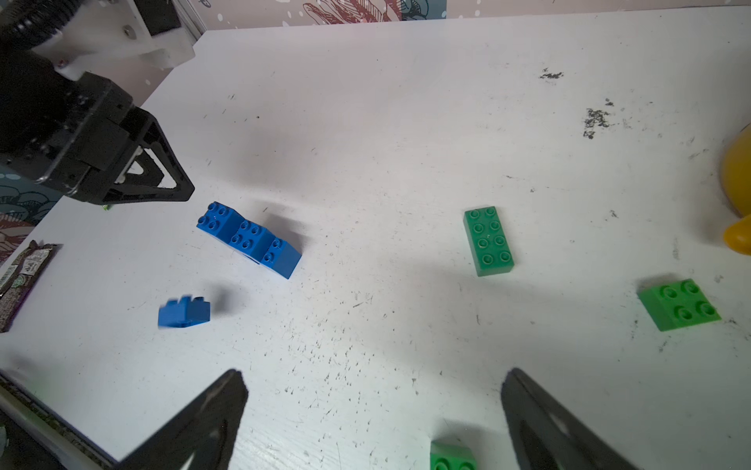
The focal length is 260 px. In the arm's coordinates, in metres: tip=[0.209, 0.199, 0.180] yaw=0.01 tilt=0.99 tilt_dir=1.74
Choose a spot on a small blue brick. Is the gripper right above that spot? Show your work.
Small blue brick: at (280, 258)
Spot straight below the gripper: (417, 387)
Error right in the image ~ -0.139 m
Error up in the image ~ 0.115 m
Image right, in the arm's axes = (cos(yaw), sin(yaw)) = (cos(0.01), sin(0.01)) = (1.000, 0.010)
Image up, in the arm's axes = (-sin(yaw), cos(yaw)) = (-0.010, 1.000)
Move = error right * image right + error up * image up = -0.139 * (1.000, 0.010) + 0.115 * (-0.010, 1.000) = (-0.140, 0.114) m
Goal = tip + move = (0.209, 0.199) + (-0.140, 0.114) = (0.069, 0.313) m
Length of the move = sqrt((-0.140)**2 + 0.114**2) = 0.181 m
Lined up (within 0.02 m)? 0.181 >= 0.02, so no
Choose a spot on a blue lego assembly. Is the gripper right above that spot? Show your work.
Blue lego assembly: at (189, 312)
Spot straight below the gripper: (417, 387)
Error right in the image ~ -0.217 m
Error up in the image ~ 0.060 m
Image right, in the arm's axes = (cos(yaw), sin(yaw)) = (cos(0.01), sin(0.01)) = (1.000, 0.010)
Image up, in the arm's axes = (-sin(yaw), cos(yaw)) = (-0.010, 1.000)
Move = error right * image right + error up * image up = -0.217 * (1.000, 0.010) + 0.060 * (-0.010, 1.000) = (-0.218, 0.058) m
Goal = tip + move = (0.209, 0.199) + (-0.218, 0.058) = (-0.009, 0.257) m
Length of the move = sqrt((-0.218)**2 + 0.058**2) = 0.226 m
Lined up (within 0.02 m)? 0.226 >= 0.02, so no
